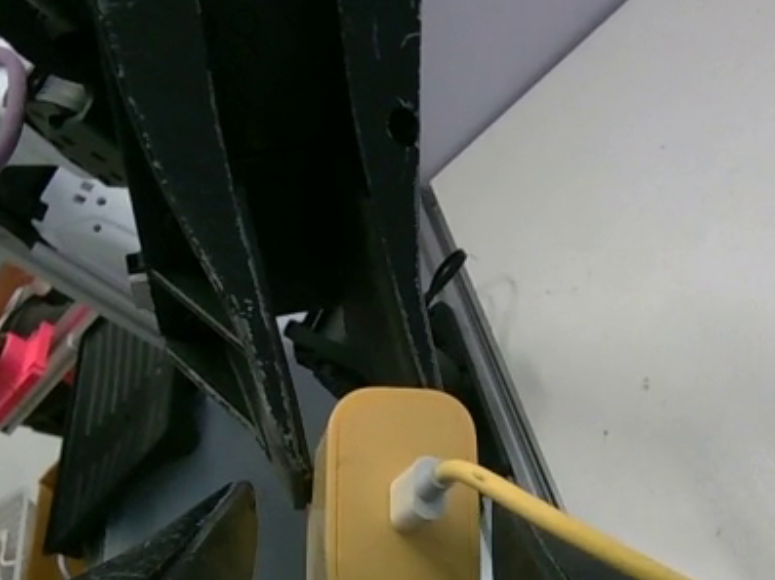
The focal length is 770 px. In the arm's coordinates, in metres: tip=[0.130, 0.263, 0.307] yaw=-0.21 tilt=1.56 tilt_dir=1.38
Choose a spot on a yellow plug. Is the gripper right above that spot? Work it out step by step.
Yellow plug: pixel (375, 575)
Spot straight below the gripper: (370, 495)
Offset right in the image ≈ 0.005 m
Offset up in the image ≈ -0.019 m
Image right, in the arm's axes = (cos(yaw), sin(yaw)) = (cos(-0.21), sin(-0.21)) = (0.978, -0.208)
Image up, in the arm's axes = (-sin(yaw), cos(yaw)) = (0.208, 0.978)
Move = offset right × image right + offset up × image up = 0.005 × (0.978, -0.208) + (-0.019) × (0.208, 0.978) = (0.001, -0.020) m
Target = tip + move = (0.130, 0.263) + (0.001, -0.020) = (0.131, 0.243) m
Length of the move = √(0.001² + (-0.020)²) = 0.02002 m
Lined up (within 0.02 m)? 0.02002 ≥ 0.02, so no
